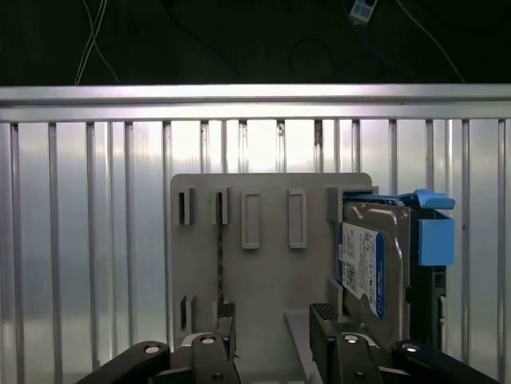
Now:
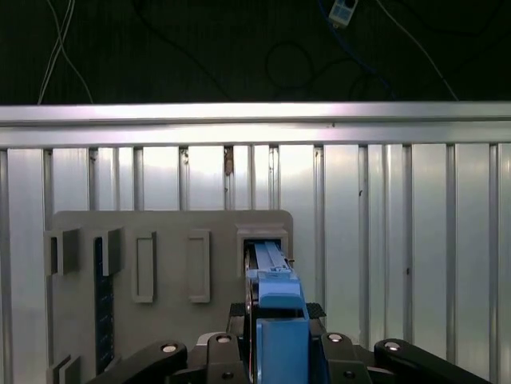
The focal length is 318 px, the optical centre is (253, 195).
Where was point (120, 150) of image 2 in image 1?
[228, 122]
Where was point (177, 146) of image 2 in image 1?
[276, 119]
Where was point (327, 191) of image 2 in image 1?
[399, 158]
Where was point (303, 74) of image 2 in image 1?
[326, 68]
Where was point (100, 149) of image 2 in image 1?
[210, 121]
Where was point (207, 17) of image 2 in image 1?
[234, 14]
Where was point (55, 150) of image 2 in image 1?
[173, 122]
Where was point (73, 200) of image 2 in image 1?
[188, 165]
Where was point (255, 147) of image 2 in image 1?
[340, 121]
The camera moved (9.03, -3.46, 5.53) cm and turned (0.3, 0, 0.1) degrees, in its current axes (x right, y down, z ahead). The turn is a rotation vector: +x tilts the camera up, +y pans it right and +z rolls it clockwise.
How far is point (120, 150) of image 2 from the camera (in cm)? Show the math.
Match in image 1: (228, 122)
Lens distortion: small
With the camera's turn undone = (228, 122) rotated by (-0.3, 0, -0.1) degrees = (228, 124)
Disparity in x = 228 − 120 = 108 px
Pixels from centre = 228 − 253 = -25 px
Depth = (focal length × move right − pixels from centre × move ahead) ÷ disparity = (318 × 9.03 − (-25) × 5.53) ÷ 108 = (2871.54 − (-138.25)) ÷ 108 = 3009.79 ÷ 108 = 27.9 cm
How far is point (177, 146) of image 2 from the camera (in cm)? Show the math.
Match in image 1: (276, 119)
Lens distortion: small
With the camera's turn undone = (276, 119) rotated by (-0.3, 0, -0.1) degrees = (276, 121)
Disparity in x = 276 − 177 = 99 px
Pixels from centre = 276 − 253 = 23 px
Depth = (focal length × move right − pixels from centre × move ahead) ÷ disparity = (318 × 9.03 − 23 × 5.53) ÷ 99 = (2871.54 − 127.19) ÷ 99 = 2744.35 ÷ 99 = 27.7 cm
